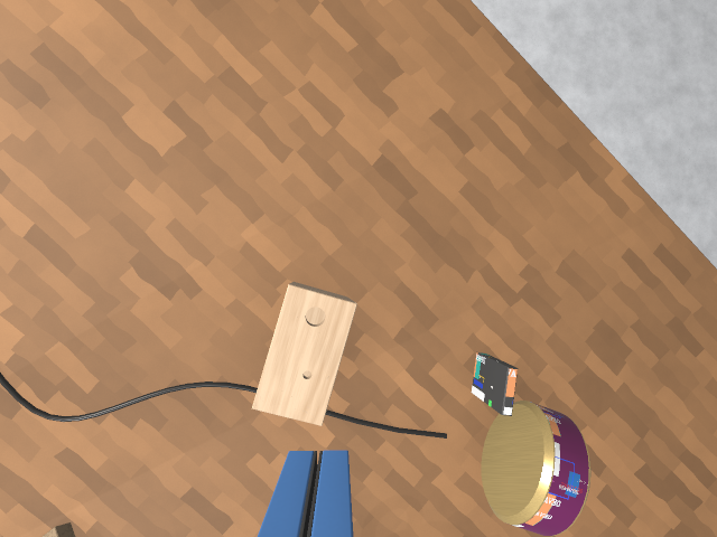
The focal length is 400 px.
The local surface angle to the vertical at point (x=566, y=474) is 74 degrees.
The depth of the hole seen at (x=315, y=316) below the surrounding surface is 0.01 m.
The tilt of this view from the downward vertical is 7 degrees.
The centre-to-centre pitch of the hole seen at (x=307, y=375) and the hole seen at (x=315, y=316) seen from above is 0.04 m.
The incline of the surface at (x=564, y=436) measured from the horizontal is 49 degrees.
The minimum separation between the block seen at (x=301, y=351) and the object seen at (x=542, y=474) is 0.14 m.
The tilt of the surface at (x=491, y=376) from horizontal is 90 degrees.
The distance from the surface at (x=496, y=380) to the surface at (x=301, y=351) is 0.15 m.
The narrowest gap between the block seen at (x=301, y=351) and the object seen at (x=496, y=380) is 0.12 m.
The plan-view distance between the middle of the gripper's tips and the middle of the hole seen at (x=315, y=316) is 0.02 m.
